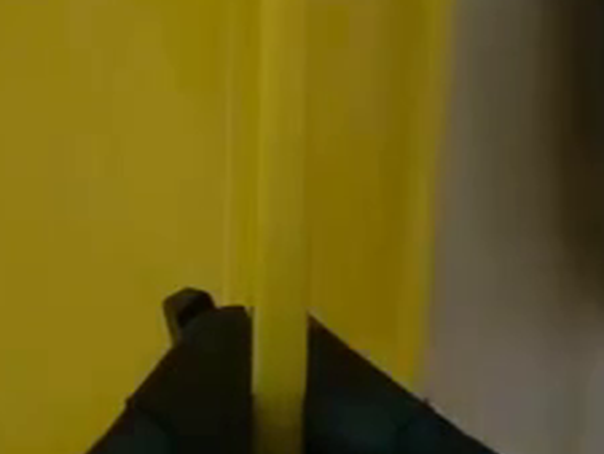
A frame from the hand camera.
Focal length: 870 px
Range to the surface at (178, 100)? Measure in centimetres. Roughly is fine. Approximately 17 centimetres.
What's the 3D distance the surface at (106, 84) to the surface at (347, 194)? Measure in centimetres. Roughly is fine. Roughly 7 centimetres in a straight line.
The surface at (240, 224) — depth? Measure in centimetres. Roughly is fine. Approximately 16 centimetres.
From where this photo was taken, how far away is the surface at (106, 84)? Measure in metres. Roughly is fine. The depth is 0.17 metres.
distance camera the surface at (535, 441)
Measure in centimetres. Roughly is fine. 23 centimetres.
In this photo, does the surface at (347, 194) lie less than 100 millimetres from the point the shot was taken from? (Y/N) N.
